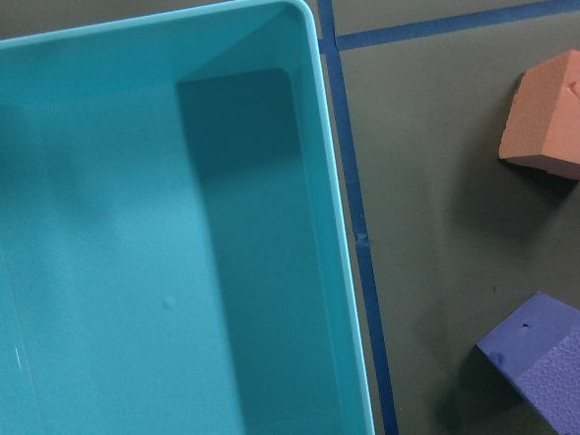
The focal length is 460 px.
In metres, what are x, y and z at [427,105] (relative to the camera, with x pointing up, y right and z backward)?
(0.077, 0.095, -0.315)

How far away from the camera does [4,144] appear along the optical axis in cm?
31.5

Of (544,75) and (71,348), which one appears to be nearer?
(544,75)

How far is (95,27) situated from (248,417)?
27.4cm

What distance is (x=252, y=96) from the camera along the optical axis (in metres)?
0.313

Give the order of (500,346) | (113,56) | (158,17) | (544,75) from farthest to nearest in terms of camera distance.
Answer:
(500,346), (544,75), (113,56), (158,17)

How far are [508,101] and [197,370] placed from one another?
29.0 centimetres

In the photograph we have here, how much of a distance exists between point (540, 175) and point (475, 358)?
0.139 m

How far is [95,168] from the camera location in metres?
0.318

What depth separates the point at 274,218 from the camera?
32.2 cm

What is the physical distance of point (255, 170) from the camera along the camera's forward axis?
31.8cm

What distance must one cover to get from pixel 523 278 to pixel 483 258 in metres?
0.033

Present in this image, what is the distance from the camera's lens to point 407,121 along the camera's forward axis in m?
0.317

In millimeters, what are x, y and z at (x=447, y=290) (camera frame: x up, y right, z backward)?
(-53, 113, -329)

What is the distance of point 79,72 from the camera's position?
0.864 feet

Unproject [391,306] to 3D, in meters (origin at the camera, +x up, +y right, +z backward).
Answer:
(-0.064, 0.073, -0.330)

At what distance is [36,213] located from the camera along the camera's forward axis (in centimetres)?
32.0

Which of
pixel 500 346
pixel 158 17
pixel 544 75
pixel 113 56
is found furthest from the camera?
pixel 500 346

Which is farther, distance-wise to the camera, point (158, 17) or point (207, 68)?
point (207, 68)

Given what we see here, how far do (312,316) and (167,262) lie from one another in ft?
0.362

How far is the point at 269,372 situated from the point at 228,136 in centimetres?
17.2

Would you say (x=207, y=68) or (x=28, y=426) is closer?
(x=207, y=68)

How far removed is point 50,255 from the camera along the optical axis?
324mm
